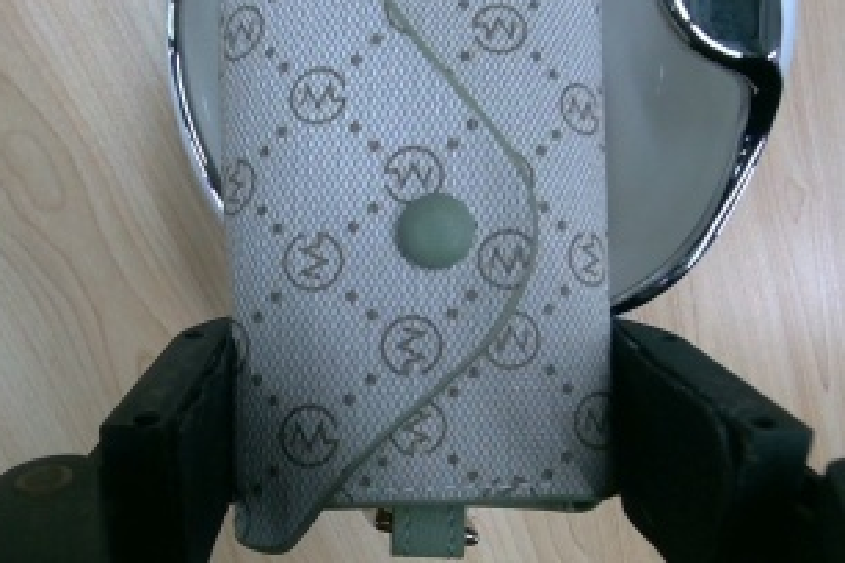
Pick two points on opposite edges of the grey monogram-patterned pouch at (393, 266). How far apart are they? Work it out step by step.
Actual size ≈ 5.0 cm
Edge pixels: (232, 271), (605, 260)
Apparent size = √((605 − 232)² + (271 − 260)²) = 373 px
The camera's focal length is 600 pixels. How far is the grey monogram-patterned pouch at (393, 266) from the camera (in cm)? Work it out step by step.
Distance from the camera = focal length × actual size / apparent size = 600 × 5.0 / 373 = 8.0 cm
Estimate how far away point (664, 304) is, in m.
0.26
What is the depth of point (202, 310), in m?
0.20
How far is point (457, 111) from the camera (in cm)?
7.8
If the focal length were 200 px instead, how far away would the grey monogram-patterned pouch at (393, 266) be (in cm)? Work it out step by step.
Distance from the camera = focal length × actual size / apparent size = 200 × 5.0 / 373 = 2.7 cm
